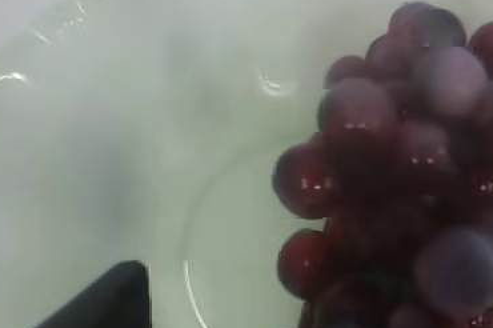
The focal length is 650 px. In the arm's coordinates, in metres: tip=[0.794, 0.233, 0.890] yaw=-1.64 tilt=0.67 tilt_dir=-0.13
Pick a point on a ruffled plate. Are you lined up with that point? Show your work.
Ruffled plate: at (97, 128)
Going straight down, the gripper lands at: (311, 318)
Offset right in the image ~ -0.075 m
Offset up in the image ~ 0.061 m
Image right, in the arm's axes = (cos(yaw), sin(yaw)) = (cos(-1.64), sin(-1.64)) = (-0.069, -0.998)
Image up, in the arm's axes = (-sin(yaw), cos(yaw)) = (0.998, -0.069)
Move = offset right * image right + offset up * image up = -0.075 * (-0.069, -0.998) + 0.061 * (0.998, -0.069) = (0.066, 0.071) m
New position = tip + move = (0.794, 0.233) + (0.066, 0.071) = (0.860, 0.304) m
Length of the move = sqrt(0.066**2 + 0.071**2) = 0.097 m
Lined up (within 0.02 m)? 0.097 >= 0.02, so no
